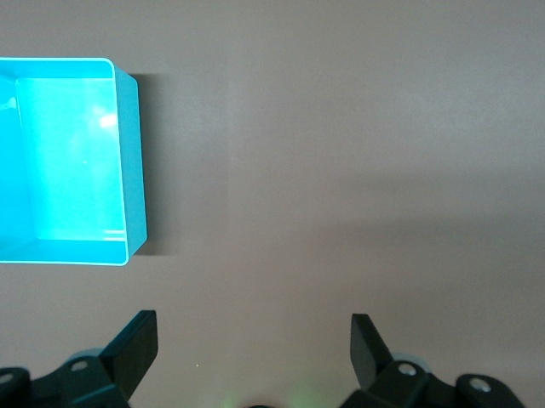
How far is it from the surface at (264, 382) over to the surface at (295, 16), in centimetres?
About 71 cm.
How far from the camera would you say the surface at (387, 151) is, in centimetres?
About 59 cm.
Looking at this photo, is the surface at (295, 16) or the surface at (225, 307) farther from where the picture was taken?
The surface at (225, 307).
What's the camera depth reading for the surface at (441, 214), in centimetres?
About 61 cm.
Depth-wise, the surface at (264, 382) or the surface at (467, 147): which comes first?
The surface at (467, 147).
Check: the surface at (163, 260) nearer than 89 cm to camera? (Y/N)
Y.
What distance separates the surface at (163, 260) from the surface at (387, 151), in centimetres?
About 47 cm.
